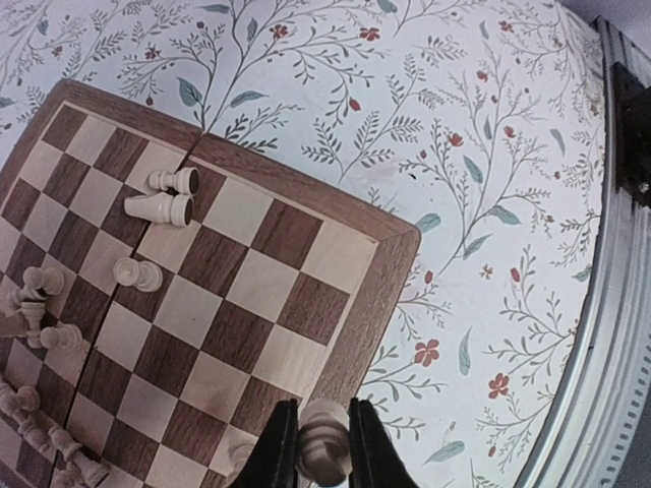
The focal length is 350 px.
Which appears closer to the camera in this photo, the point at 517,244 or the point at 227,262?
the point at 227,262

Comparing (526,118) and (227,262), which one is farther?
(526,118)

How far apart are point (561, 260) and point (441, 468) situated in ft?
0.587

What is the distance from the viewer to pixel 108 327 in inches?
6.44

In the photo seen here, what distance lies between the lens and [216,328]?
0.171m

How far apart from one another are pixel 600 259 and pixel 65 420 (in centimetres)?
41.2

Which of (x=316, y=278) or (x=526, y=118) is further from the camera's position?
(x=526, y=118)

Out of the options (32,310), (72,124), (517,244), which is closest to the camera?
(32,310)

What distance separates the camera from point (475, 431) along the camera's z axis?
19.6 cm

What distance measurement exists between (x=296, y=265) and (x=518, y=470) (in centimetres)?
22.5

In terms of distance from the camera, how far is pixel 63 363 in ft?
0.509

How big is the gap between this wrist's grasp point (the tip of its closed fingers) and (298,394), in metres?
0.082

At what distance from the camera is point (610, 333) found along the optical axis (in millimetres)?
220

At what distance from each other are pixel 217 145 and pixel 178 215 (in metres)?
0.050

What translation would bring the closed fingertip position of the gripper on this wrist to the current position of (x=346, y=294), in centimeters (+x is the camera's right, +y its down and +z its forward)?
(1.2, -2.3, 8.9)

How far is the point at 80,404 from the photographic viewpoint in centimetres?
15.1

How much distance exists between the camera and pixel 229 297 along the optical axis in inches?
6.91

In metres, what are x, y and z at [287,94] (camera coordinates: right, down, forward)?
(-0.026, -0.104, 0.233)

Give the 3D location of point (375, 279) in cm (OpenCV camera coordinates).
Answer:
(2.9, 2.2, 18.6)

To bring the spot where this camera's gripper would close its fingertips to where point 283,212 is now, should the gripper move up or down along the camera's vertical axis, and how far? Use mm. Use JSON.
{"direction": "up", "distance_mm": 66}

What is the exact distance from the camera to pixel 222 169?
190mm

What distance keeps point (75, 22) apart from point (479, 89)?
386mm

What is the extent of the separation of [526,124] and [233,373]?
292 millimetres

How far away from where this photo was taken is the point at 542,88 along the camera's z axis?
0.876 ft

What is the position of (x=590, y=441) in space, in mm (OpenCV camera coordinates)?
(226, 171, 198)

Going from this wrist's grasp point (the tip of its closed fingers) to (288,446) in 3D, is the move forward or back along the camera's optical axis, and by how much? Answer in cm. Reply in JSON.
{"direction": "back", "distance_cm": 2.6}

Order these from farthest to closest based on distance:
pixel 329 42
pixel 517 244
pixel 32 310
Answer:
1. pixel 329 42
2. pixel 517 244
3. pixel 32 310
